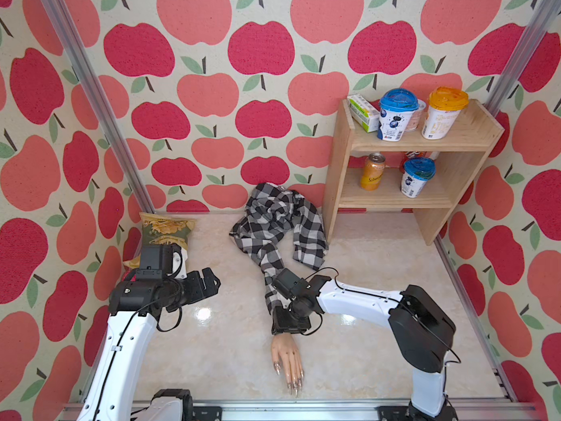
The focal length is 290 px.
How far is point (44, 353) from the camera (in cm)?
70.1
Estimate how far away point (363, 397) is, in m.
0.80
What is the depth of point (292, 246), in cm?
112.3
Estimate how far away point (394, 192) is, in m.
1.01
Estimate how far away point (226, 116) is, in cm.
95.9
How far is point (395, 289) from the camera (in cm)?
100.7
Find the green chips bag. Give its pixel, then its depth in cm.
(157, 229), 106.8 cm
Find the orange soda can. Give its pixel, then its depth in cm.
(372, 173), 94.2 cm
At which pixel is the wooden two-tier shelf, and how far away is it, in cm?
(411, 172), 91.8 cm
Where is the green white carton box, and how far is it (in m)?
(364, 113), 0.834 m
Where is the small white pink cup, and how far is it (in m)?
(412, 123), 0.834 m
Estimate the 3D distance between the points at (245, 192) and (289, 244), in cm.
28.0
